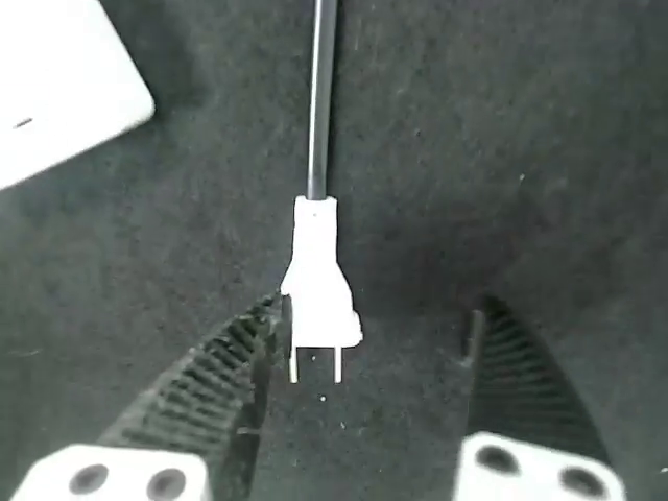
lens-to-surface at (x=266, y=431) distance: 0.157 m
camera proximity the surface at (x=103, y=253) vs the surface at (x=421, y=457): the surface at (x=103, y=253)
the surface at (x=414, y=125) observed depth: 0.113 m
